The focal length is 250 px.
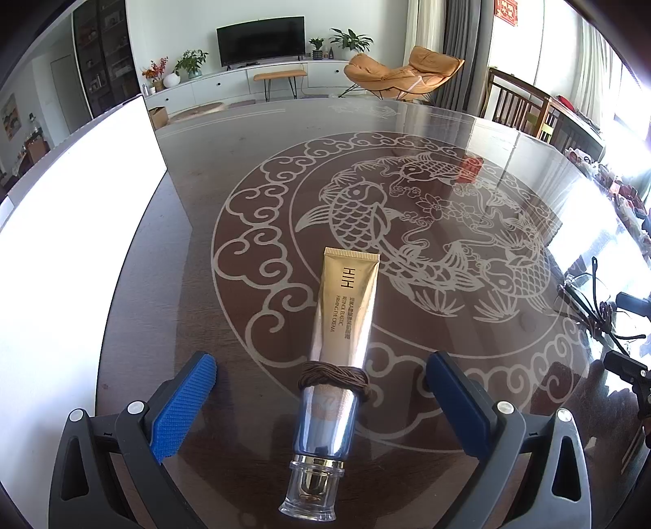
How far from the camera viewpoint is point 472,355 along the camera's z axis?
0.117 m

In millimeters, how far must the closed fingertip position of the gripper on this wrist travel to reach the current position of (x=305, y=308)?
22

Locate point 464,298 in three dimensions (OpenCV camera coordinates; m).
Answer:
(0.089, 0.012, 0.139)

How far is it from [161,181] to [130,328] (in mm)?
190

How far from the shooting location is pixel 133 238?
7.13 inches

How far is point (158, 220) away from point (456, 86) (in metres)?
3.039

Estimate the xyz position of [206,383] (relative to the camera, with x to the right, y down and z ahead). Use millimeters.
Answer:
(-54, 49, 100)

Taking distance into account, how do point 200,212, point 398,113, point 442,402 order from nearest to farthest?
point 442,402
point 200,212
point 398,113

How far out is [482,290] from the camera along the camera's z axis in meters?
0.142

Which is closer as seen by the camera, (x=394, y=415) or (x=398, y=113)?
(x=394, y=415)

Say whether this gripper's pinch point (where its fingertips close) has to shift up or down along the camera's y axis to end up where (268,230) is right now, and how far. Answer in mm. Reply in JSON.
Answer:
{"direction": "up", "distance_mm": 70}

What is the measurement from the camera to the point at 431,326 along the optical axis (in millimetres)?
129

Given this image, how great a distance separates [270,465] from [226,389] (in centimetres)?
4.5

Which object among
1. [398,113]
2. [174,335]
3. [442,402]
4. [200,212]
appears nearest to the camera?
[442,402]

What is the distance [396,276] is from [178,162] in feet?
0.967

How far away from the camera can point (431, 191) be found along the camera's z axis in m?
0.204

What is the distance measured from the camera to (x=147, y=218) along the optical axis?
19.5 centimetres

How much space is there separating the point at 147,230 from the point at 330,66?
2.724 meters

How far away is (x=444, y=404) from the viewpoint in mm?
86

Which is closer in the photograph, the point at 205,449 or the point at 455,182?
the point at 205,449

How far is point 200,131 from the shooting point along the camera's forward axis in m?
0.322

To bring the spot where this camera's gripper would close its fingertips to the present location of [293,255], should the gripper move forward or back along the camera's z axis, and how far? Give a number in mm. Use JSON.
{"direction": "forward", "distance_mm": 30}

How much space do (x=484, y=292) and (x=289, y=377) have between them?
132 millimetres

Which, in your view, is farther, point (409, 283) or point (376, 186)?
point (376, 186)

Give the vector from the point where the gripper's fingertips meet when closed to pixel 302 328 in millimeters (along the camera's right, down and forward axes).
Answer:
(-10, -8, 0)

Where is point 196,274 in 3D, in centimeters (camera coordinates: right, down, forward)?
(-8.5, -0.3, 15.3)

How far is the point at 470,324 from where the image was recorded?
0.128 metres
